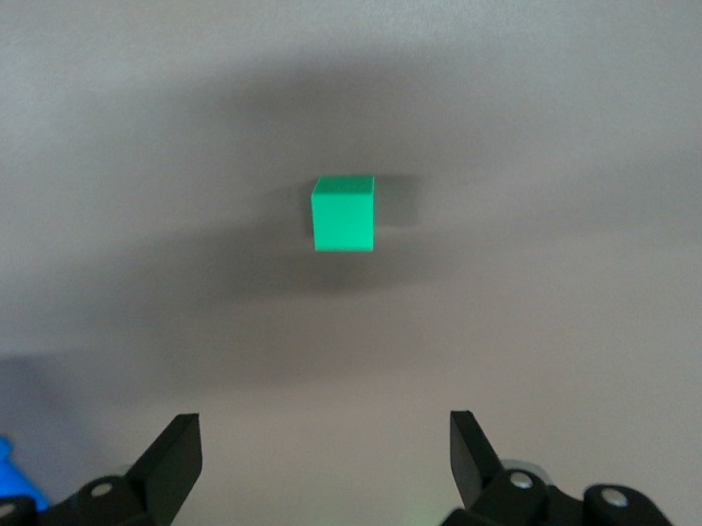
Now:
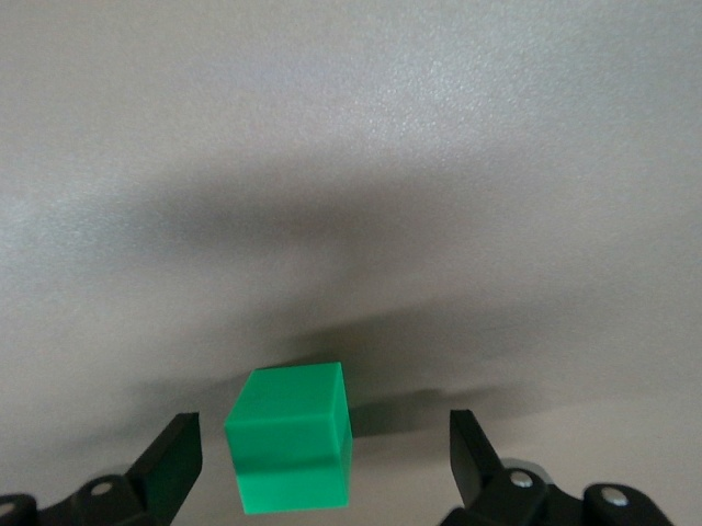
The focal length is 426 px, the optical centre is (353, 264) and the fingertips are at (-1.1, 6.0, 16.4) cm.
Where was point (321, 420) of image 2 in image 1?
[364, 197]
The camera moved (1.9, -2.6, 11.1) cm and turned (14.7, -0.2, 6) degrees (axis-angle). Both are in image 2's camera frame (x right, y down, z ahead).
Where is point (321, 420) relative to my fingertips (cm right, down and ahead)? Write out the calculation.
Same point in image 1: (364, 197)
Lens distortion: small
Without the rotation = (364, 197) rotated by (-14.7, 0.2, -6) degrees = (364, 306)
Shift in y = 306 − 420 = -114 px
Pixels from centre = 306 − 264 = 42 px
Depth = (focal length × move down − pixels from centre × move ahead) / shift = (426 × (-2.6) − 42 × 11.1) / (-114) = (-1107.6 − 466.2) / (-114) = -1573.8 / (-114) = 13.8 cm
Right of the camera = (x − centre x) × depth / focal length = (321 − 353) × 13.8 / 426 = -1.0 cm
Down from the camera = (y − centre y) × depth / focal length = (420 − 264) × 13.8 / 426 = 5.1 cm
From the fingertips = (right, down, depth) − fingertips = (-1.0, 5.1, 13.8) − (-1.1, 6.0, 16.4) = (0.1, -0.9, -2.6) cm
If I closed now, would that point be between the fingertips? maybe
